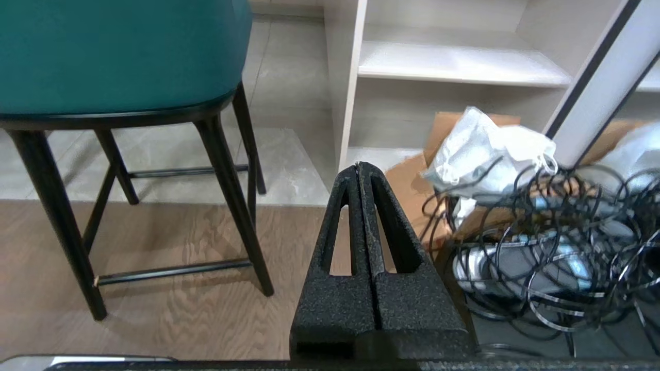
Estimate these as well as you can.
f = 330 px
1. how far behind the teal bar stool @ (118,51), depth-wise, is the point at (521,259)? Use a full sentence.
The extra depth of the point at (521,259) over the teal bar stool @ (118,51) is 0.223 m.
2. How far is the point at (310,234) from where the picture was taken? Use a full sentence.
Seen from the camera, the point at (310,234) lies at a depth of 0.999 m.
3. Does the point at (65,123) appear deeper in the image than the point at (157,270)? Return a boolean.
false
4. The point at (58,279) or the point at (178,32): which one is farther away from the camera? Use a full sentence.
Comparing the point at (58,279) with the point at (178,32), the object at greater depth is the point at (58,279).
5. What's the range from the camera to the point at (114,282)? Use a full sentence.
The estimated depth of the point at (114,282) from the camera is 0.722 m.
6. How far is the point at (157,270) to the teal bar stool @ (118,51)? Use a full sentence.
The point at (157,270) and the teal bar stool @ (118,51) are 0.515 m apart.
